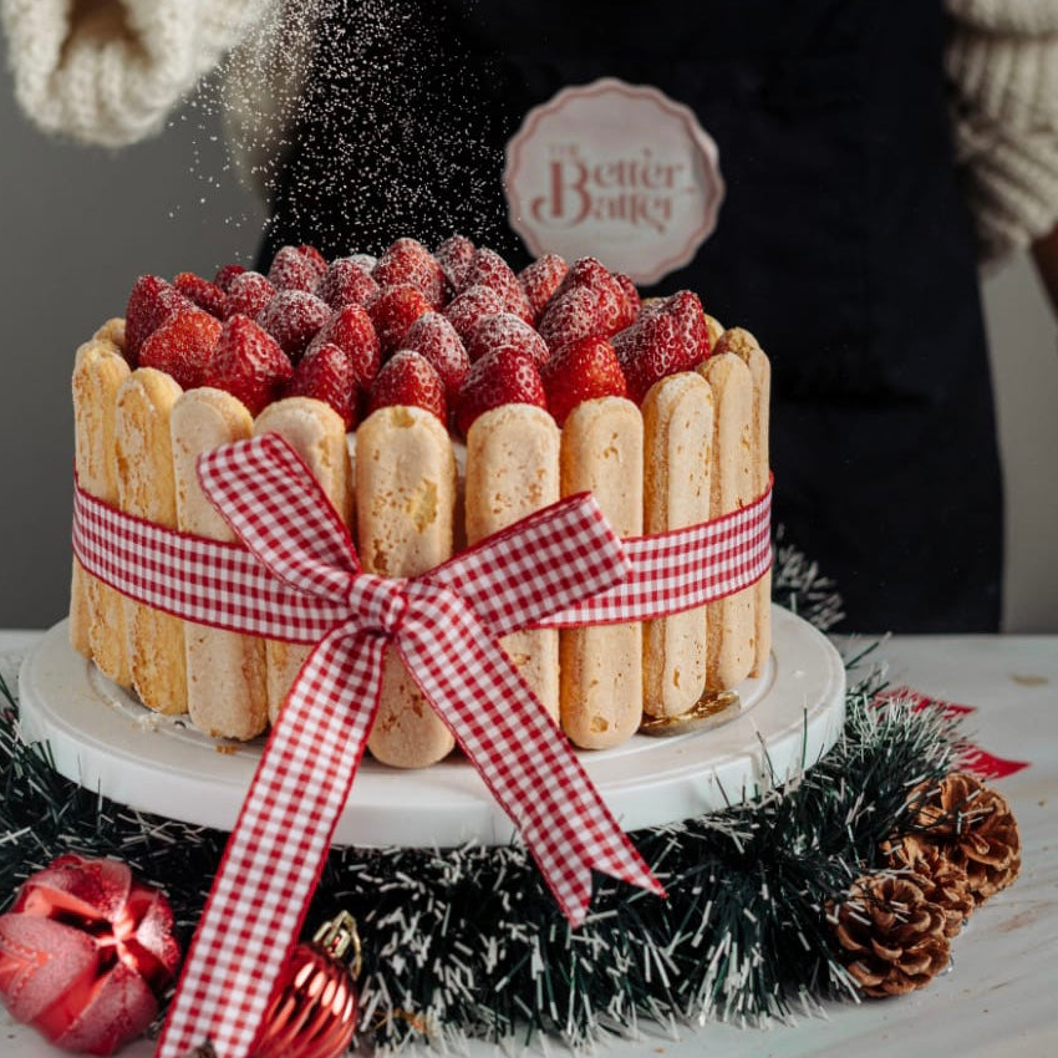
Give the true size of the white cake stand seen at (443,788) along its longest axis. Tell me briefly.
Looks like 262 millimeters.

Length of the ladyfinger biscuit seen at (405,552) (longest side)? Tell me briefly.
Estimated 113 millimeters.

Give your best guess for how wide the ladyfinger biscuit seen at (405,552) is. Tell me briefly.
Best guess: 28 millimeters.

